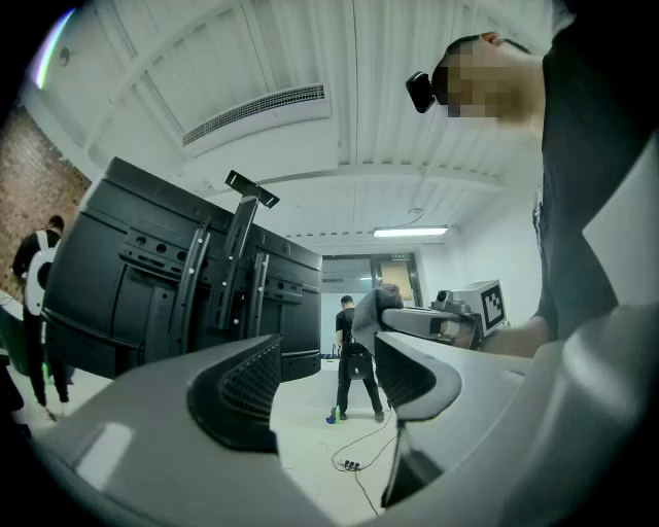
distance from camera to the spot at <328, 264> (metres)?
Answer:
3.53
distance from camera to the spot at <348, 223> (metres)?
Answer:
2.82
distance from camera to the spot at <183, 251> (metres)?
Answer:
0.37
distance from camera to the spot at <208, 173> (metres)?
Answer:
1.34
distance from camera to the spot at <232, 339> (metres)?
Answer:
0.46
